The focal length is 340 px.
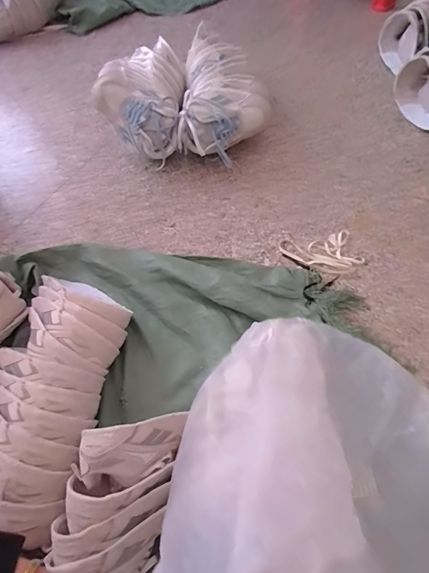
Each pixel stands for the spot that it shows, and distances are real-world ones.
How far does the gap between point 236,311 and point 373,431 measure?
0.322 metres

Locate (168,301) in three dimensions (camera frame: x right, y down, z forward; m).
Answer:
(-0.100, 0.032, 0.733)

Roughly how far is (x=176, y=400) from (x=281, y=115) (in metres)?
0.893

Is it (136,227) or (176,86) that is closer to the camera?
(136,227)

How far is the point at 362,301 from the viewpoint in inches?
29.25

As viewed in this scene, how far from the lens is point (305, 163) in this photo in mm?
959

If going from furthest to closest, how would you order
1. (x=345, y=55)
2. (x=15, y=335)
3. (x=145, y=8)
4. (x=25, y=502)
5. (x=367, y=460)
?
(x=145, y=8), (x=345, y=55), (x=15, y=335), (x=367, y=460), (x=25, y=502)

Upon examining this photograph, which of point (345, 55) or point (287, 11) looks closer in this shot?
point (345, 55)

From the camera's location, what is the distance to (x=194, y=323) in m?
0.714

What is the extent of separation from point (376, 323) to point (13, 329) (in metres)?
0.750

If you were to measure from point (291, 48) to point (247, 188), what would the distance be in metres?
0.800

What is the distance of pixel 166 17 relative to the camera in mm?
1384

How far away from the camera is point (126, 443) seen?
490mm

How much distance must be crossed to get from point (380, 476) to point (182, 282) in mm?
497

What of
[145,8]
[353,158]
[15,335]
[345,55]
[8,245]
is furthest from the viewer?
[145,8]

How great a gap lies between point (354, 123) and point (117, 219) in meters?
0.777

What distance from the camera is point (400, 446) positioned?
524 millimetres

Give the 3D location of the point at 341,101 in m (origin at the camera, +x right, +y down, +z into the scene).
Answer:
(0.413, -0.599, 1.096)

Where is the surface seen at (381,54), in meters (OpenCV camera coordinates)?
(0.604, -0.840, 1.222)

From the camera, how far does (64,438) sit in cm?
52.4

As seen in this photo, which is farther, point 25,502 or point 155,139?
point 155,139

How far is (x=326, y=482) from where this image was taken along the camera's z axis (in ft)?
1.134

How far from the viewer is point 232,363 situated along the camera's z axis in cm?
56.7
